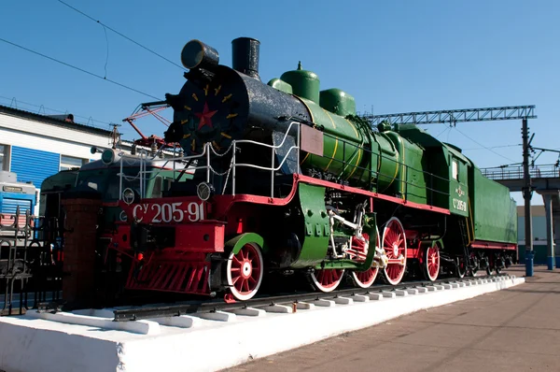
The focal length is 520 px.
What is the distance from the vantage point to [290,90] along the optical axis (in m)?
9.60

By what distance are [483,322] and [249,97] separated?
5.43 metres

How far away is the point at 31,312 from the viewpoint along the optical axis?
6234mm

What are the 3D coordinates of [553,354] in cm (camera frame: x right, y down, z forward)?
(331, 204, 625)

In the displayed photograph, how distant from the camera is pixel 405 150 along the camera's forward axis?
12648mm

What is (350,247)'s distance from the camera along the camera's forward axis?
946cm

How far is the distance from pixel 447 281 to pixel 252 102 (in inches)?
352

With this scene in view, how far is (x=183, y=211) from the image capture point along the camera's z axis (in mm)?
7012

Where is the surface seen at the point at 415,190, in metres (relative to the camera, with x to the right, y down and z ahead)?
(3.39, 0.10, 12.90)

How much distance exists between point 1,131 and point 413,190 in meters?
16.9

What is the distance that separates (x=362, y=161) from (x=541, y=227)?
65.8 metres

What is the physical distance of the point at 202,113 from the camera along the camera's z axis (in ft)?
27.0

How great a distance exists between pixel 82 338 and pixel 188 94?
474 cm

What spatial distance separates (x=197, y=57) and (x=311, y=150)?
7.70 feet

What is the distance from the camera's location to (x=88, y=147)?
968 inches

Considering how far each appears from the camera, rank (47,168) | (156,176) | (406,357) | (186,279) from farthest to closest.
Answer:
(47,168) → (156,176) → (186,279) → (406,357)

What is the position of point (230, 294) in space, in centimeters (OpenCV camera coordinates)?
(-67, 146, 694)

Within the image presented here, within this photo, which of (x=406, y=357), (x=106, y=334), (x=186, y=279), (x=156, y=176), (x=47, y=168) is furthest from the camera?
(x=47, y=168)

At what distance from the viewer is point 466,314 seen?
387 inches

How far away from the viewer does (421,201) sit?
1317 cm

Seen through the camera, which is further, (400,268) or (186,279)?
(400,268)

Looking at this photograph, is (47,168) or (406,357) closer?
(406,357)

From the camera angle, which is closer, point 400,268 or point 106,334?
point 106,334
